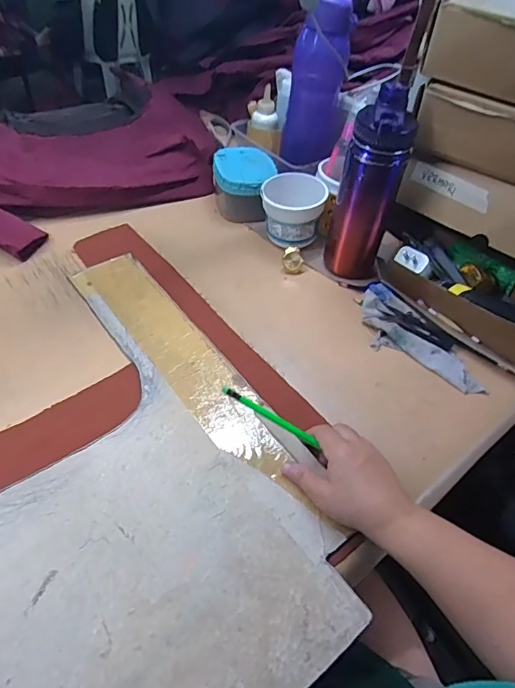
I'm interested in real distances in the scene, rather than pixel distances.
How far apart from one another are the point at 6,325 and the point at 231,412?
0.952 feet

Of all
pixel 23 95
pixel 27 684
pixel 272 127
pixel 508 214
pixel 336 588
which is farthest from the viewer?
pixel 23 95

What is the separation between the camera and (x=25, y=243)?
24.09 inches

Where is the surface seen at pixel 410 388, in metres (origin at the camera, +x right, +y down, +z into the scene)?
(0.173, 0.050, 0.529)

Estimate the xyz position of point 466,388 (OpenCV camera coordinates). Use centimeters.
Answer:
(23.7, 5.1, 53.2)

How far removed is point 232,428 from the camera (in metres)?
0.48

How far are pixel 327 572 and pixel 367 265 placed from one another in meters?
0.41

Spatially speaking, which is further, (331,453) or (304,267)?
(304,267)

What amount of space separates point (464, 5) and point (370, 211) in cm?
22.4

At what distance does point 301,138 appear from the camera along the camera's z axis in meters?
0.74

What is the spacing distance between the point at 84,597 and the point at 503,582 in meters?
0.31

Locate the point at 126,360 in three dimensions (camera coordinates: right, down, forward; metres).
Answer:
(-0.147, 0.018, 0.527)

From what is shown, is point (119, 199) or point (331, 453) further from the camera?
point (119, 199)

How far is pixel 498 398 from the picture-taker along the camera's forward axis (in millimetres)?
526

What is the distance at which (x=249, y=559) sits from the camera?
1.296ft

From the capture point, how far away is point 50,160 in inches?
27.39

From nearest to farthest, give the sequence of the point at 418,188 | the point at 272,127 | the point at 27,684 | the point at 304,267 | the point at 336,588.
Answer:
the point at 27,684 → the point at 336,588 → the point at 418,188 → the point at 304,267 → the point at 272,127

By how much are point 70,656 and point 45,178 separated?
592 millimetres

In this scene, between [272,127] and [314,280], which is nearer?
[314,280]

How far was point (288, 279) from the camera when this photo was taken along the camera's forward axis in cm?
64.2

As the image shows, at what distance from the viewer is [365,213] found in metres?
0.60

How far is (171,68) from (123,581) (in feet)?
3.47

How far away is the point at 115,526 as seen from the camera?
40.3 cm
